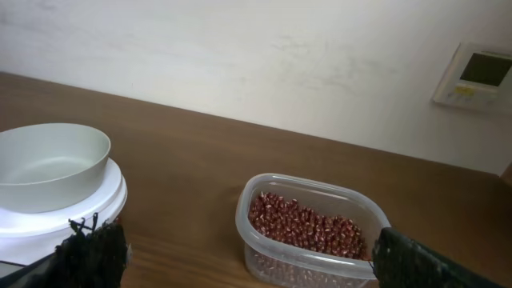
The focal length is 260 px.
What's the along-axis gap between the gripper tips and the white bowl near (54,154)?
20.8 cm
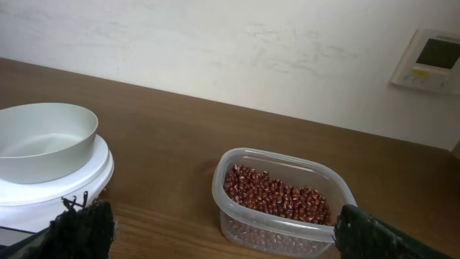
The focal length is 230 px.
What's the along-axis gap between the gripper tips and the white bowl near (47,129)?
21.1 cm
